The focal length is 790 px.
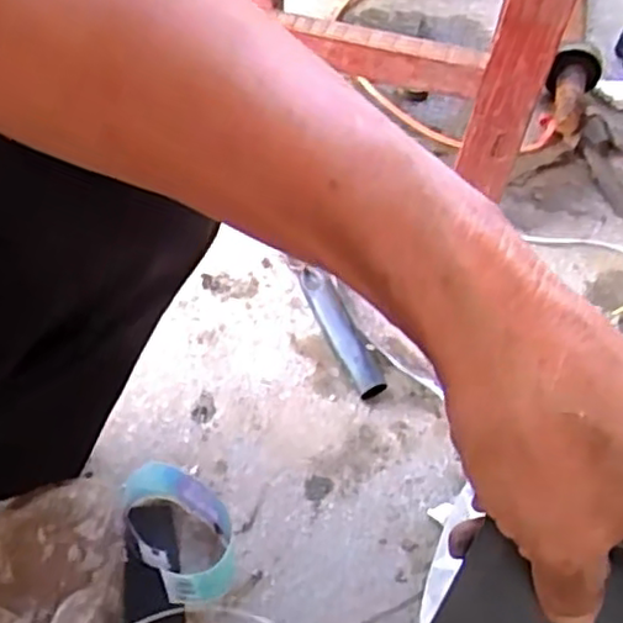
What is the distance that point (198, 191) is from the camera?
22.4 centimetres

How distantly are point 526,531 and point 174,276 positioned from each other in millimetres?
175

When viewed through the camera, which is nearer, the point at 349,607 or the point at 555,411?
the point at 555,411

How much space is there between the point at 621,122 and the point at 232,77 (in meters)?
0.614

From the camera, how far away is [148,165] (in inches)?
8.73

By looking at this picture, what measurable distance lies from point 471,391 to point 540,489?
31 mm

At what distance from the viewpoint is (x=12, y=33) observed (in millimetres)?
205

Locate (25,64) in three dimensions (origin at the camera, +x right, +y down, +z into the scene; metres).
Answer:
(-0.075, -0.064, 0.208)

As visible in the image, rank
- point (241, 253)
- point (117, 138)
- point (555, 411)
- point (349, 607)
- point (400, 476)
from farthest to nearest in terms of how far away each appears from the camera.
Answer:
1. point (241, 253)
2. point (400, 476)
3. point (349, 607)
4. point (117, 138)
5. point (555, 411)

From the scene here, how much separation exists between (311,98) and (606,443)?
11.4cm

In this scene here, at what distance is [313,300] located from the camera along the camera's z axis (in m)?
0.603

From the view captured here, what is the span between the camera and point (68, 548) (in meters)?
0.480

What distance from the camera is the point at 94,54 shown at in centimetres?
20.6

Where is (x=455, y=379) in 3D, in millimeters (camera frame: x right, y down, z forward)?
(36, 17, 198)

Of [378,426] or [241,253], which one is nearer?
[378,426]

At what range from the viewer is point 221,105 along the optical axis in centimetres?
20.5

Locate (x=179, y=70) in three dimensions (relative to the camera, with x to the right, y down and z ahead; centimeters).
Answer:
(-3.4, -6.2, 20.5)

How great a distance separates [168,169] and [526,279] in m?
0.101

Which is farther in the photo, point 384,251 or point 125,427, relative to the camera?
point 125,427

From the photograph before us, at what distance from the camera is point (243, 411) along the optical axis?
54.9cm

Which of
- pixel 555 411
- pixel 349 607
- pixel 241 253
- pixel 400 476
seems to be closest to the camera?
pixel 555 411

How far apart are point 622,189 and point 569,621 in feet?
1.701

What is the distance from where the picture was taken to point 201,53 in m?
0.206
